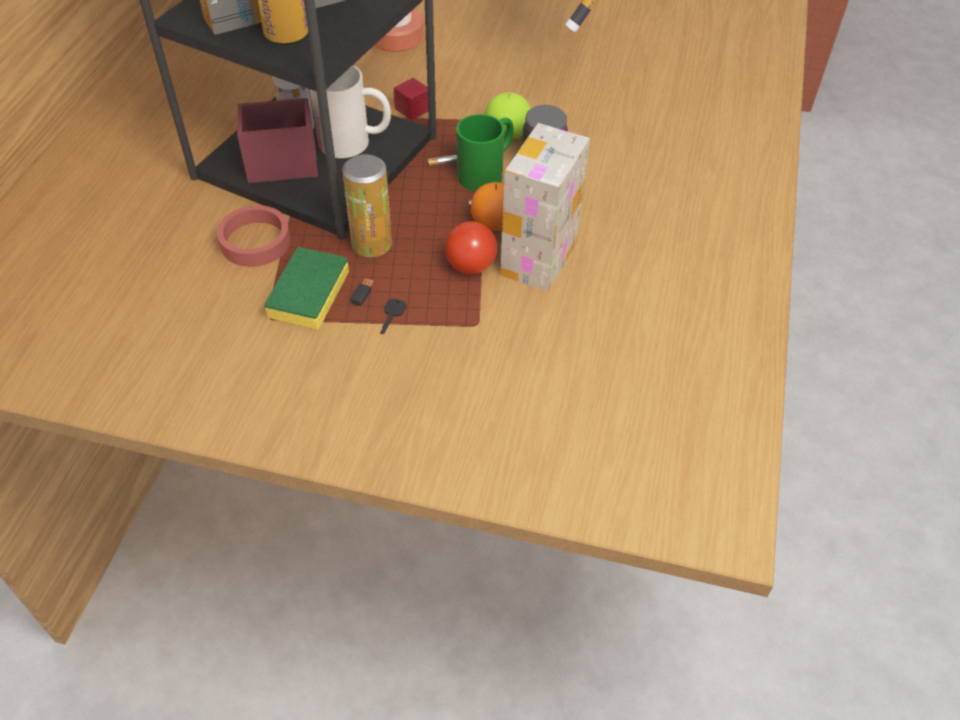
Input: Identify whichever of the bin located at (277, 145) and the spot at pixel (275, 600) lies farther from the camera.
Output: The spot at pixel (275, 600)
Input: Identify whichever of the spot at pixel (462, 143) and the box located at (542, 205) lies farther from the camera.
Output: The spot at pixel (462, 143)
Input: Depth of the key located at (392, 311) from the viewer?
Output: 118 cm
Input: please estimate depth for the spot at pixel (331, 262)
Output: 120 cm
